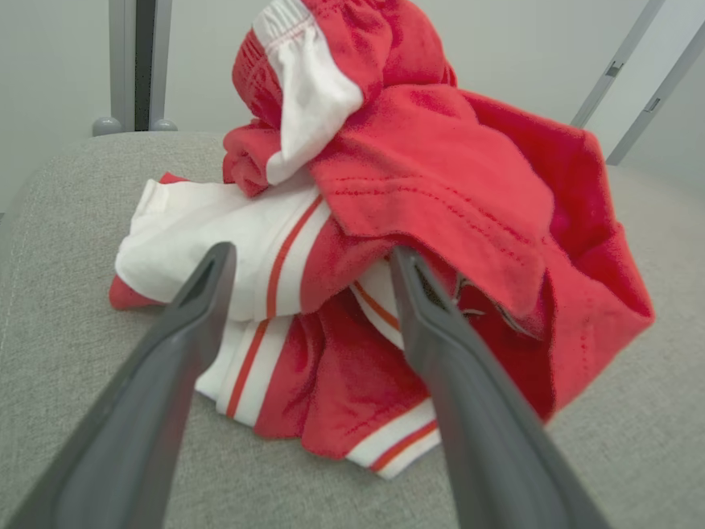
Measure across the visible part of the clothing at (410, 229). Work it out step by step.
Actual size ≈ 14.6 cm
Edge pixels: (261, 434), (503, 103)
Size in the image = √((503 − 261)² + (434 − 103)²) = 410 px
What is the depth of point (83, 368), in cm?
16.5
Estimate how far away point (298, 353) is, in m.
0.146
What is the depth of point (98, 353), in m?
0.169
